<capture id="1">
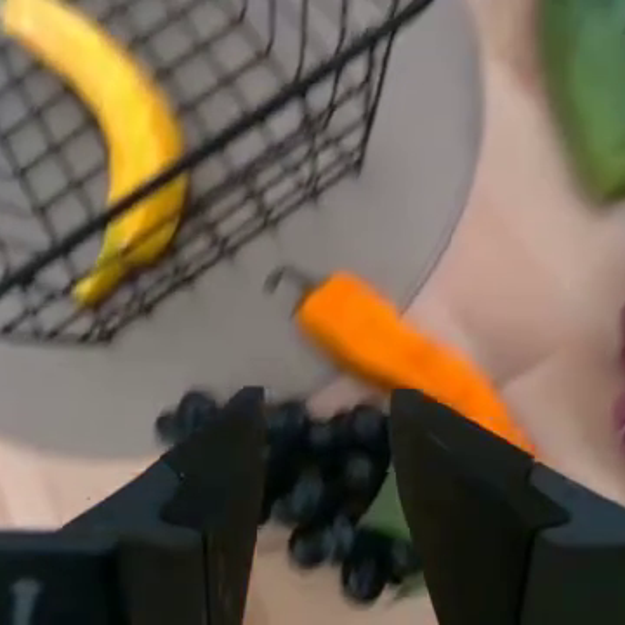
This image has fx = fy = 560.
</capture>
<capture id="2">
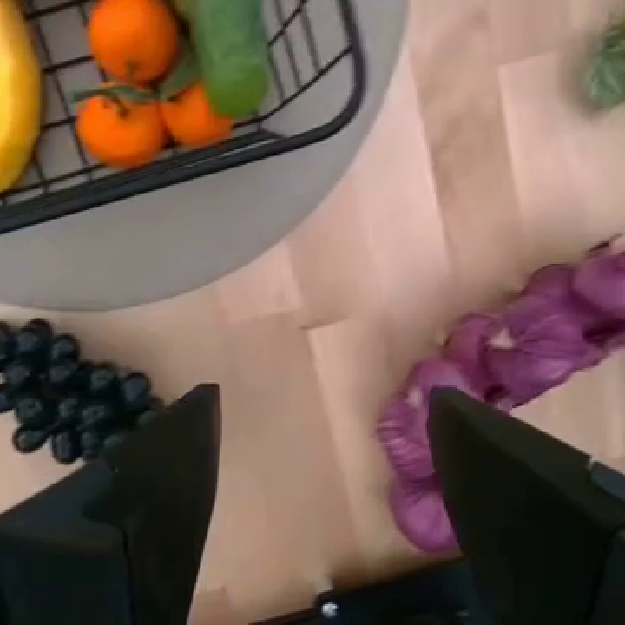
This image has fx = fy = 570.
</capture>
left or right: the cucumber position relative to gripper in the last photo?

Left

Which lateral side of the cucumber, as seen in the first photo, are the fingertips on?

Left

